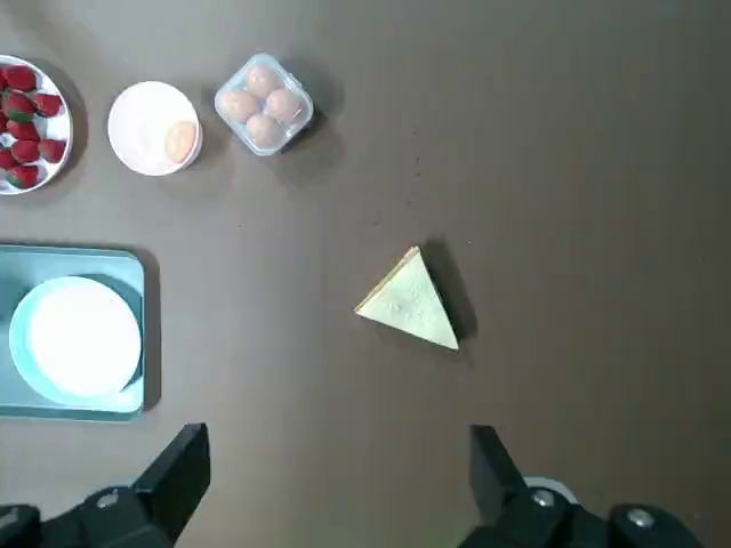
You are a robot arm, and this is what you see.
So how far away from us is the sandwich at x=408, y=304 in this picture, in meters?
0.576
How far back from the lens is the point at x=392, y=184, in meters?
0.609
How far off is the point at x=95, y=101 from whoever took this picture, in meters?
0.605
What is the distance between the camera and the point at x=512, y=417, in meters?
0.637
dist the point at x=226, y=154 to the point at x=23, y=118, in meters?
0.268
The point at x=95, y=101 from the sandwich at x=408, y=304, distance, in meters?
0.512
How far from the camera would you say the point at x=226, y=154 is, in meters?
0.609
